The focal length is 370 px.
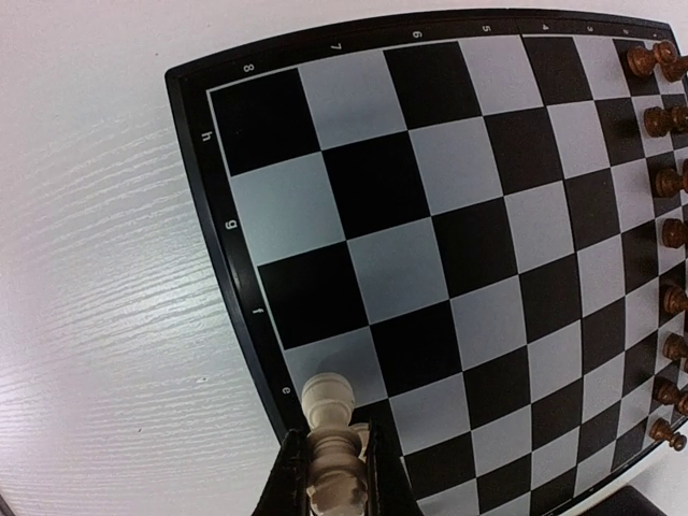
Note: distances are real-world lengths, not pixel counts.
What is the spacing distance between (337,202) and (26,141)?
144 millimetres

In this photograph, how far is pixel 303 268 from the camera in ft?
0.41

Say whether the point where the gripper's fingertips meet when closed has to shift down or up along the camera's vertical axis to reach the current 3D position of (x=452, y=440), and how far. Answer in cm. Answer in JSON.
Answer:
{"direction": "down", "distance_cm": 2.7}

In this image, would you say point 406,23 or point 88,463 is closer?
point 406,23

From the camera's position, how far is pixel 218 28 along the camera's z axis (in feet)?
0.41

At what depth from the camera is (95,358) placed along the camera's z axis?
136 mm

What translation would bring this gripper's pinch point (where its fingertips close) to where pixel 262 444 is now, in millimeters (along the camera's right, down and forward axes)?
(-32, 31, 56)

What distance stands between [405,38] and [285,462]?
14.1 centimetres

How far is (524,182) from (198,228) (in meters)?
0.13

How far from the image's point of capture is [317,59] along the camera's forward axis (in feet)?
0.38

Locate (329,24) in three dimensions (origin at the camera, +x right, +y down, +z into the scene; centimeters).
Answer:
(-0.3, -9.5, 12.9)

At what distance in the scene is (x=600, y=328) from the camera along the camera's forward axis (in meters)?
0.14

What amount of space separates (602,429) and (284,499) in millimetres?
192

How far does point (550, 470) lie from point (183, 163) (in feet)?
0.75

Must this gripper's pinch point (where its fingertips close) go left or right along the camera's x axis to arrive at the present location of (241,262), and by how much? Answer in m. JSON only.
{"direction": "left", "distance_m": 0.032}

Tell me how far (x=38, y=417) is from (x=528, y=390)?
9.53 inches

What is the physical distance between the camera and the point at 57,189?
12.5cm

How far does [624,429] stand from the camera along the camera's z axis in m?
0.16

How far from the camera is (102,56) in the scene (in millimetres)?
120

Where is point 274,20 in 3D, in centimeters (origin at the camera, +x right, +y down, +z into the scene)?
(-2.5, -9.6, 12.7)

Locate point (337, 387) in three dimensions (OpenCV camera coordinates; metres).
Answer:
(0.000, 0.044, 0.120)

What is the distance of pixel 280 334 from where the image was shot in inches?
5.02

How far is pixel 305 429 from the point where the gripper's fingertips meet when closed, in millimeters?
44
